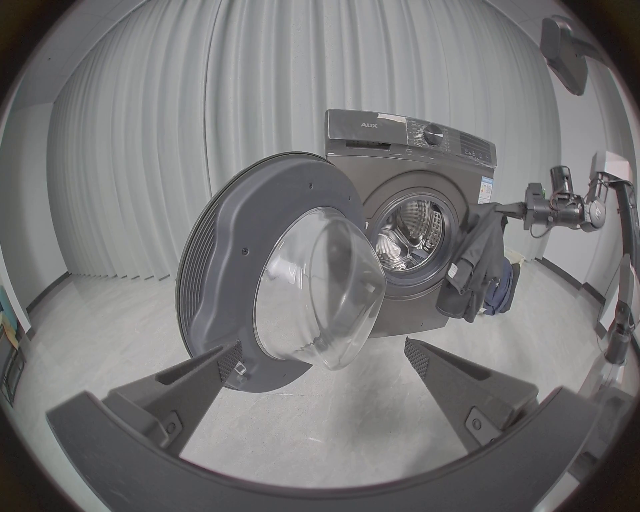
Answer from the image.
Now determine: the surface at (425, 193) or the door near (267, 267), which is farther from the camera?

The surface at (425, 193)

From the camera's point of view, which is nearer: the surface at (319, 197) or the surface at (400, 276)?

The surface at (319, 197)

Is the surface at (277, 409) or is the surface at (301, 333) the farther one from the camera?

The surface at (277, 409)

Roughly how far is the surface at (301, 333) from the door near (267, 267) in the actual scene?

~9.6 centimeters

Guess how far the surface at (444, 224) is from the lens.

~52.8 centimeters

The surface at (313, 282) is how far from the camera?

~21.6 centimeters

What's the as-the-crow-flies distance from the surface at (400, 276) to the surface at (444, 224)?

~25.5 centimeters

